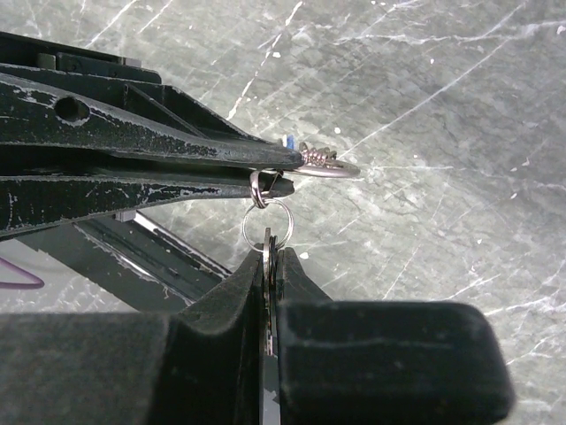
**Question:** Estimate how far pixel (512, 312) lies from pixel (416, 290) in the physical scene.
**Answer:** 128 mm

**Question:** Estimate the true distance between pixel (276, 117) and pixel (483, 279).
**Answer:** 328 mm

**Question:** What's the 3D distance pixel (148, 326) to pixel (230, 59)?
**Answer:** 420 mm

**Question:** Work out how far pixel (512, 312) is from the camera's viewpoint.
**Answer:** 442 mm

**Question:** Could you check if pixel (148, 326) is closer to the camera than 14 mm?
**Answer:** no

**Question:** Need the closer of pixel (474, 26) and pixel (416, 290) to the camera.
**Answer:** pixel (474, 26)

